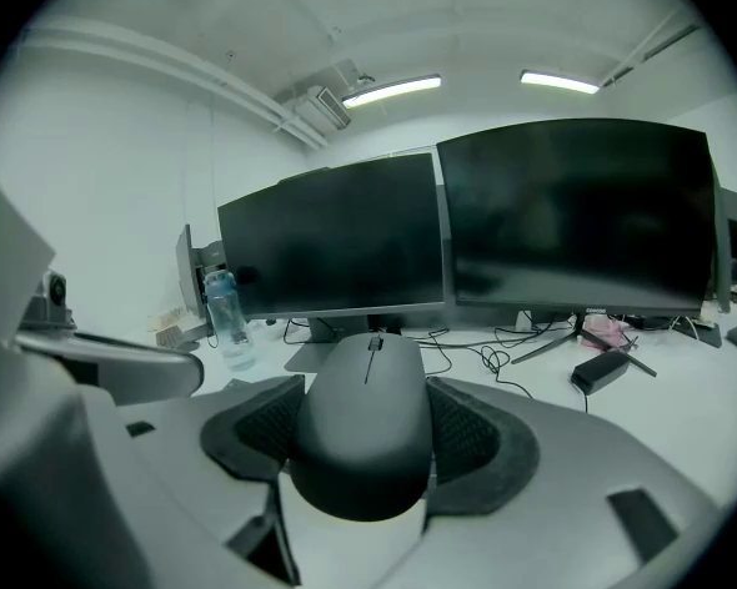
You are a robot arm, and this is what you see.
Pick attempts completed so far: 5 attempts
Give me the depth of the black mouse near <362, 414>. Answer in a sentence.
Looking through the camera, the black mouse near <362, 414> is about 7.2 centimetres away.
From the viewpoint of this shot, is point <331, 232> under 30 centimetres away? (Y/N)
N
What's the spatial distance between point <369, 356> and the black mouse near <362, 414>? Answer in a sentence.
A straight line from point <369, 356> to the black mouse near <362, 414> would be 3.3 centimetres long.
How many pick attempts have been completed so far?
5 attempts
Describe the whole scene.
A dark computer mouse sits between the gripper's padded jaws in the foreground. Behind it is a white desk with large dark monitors, a clear bottle with a blue top, and tangled black cables. The room has pale walls, with pipes and lights on the ceiling.
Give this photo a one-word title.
Workstation
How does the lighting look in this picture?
The room is evenly lit by bright ceiling lights, with a cool, slightly greenish tint and dark corners around the frame.
